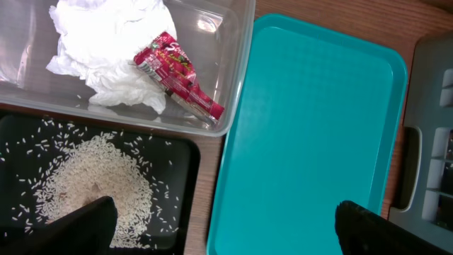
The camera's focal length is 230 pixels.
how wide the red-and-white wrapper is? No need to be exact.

5 centimeters

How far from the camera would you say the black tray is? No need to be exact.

34 centimeters

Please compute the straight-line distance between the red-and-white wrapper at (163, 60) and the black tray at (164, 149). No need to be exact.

13 centimeters

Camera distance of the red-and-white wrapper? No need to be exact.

29 centimeters

